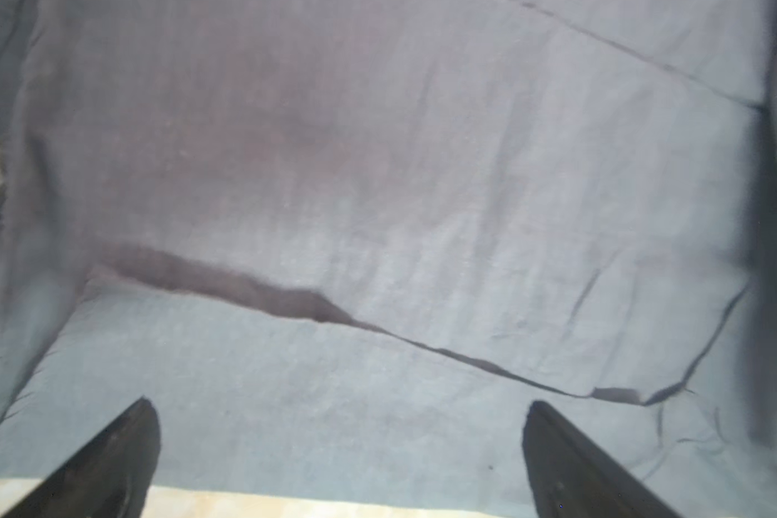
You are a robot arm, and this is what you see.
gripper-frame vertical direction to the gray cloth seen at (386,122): up
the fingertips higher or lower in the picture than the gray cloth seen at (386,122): lower
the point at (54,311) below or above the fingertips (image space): above
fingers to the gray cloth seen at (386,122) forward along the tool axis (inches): 4.2
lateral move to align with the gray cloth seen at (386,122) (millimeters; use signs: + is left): -25
